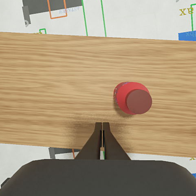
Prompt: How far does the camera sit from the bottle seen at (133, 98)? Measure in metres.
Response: 0.162 m

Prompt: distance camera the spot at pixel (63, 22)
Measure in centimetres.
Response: 25.1 cm

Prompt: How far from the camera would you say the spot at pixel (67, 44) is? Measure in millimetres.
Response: 255 mm

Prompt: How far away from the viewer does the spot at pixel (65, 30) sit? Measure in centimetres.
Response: 25.2 cm

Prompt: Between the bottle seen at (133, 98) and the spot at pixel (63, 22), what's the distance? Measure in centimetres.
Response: 19.7 cm

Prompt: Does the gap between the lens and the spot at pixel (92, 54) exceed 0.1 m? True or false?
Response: True

